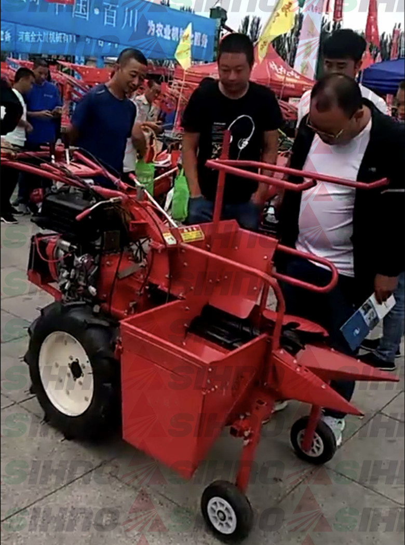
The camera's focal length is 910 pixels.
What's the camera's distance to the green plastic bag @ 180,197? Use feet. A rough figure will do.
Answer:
14 ft.
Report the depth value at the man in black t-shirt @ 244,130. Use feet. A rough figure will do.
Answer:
13 ft.
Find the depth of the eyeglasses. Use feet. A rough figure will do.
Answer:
12 ft.
